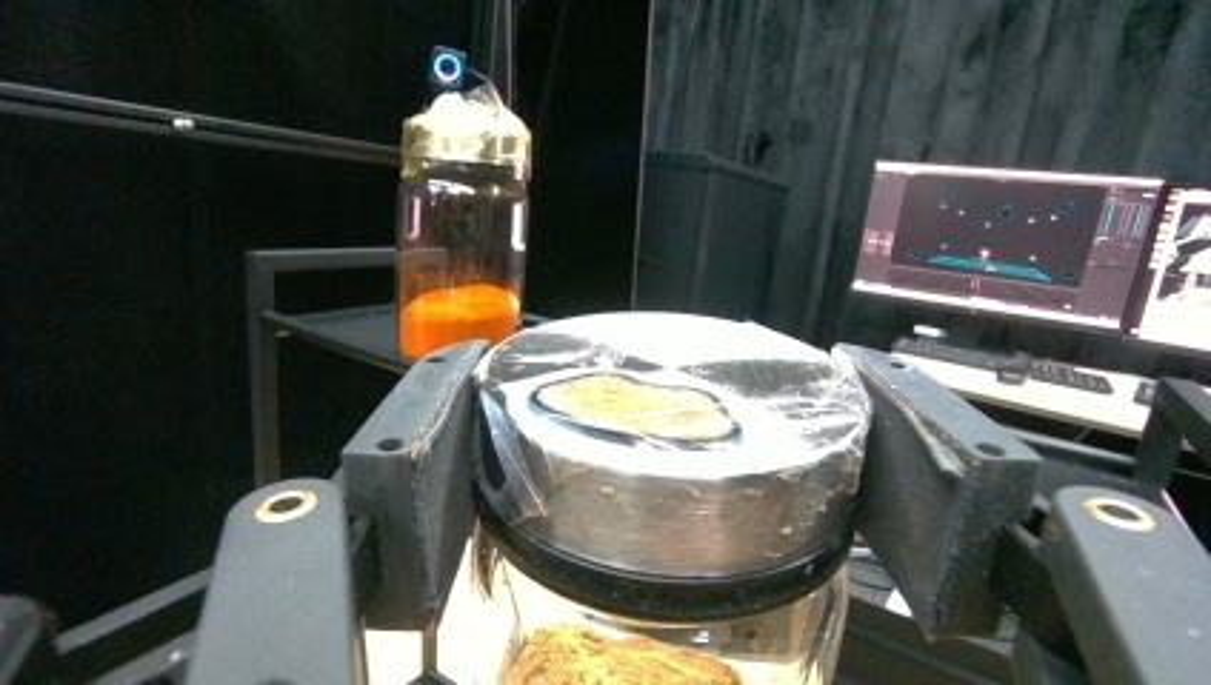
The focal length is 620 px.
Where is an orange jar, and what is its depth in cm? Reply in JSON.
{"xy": [461, 226], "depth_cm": 26.2}
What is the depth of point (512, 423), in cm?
7.9
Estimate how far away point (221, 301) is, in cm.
109.4
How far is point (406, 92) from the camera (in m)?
1.330
